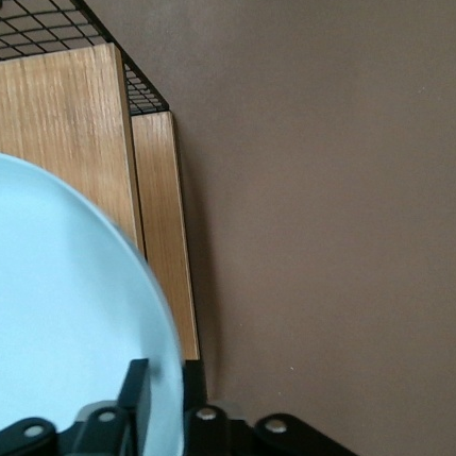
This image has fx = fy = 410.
Move the end effector until it points at the pale blue plate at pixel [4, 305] — how far in each direction, sideways and vertical in m? A rough figure will do. Use a full sentence.
Answer:
Lining the jaws up with the pale blue plate requires a translation of 0.08 metres left and 0.02 metres up.
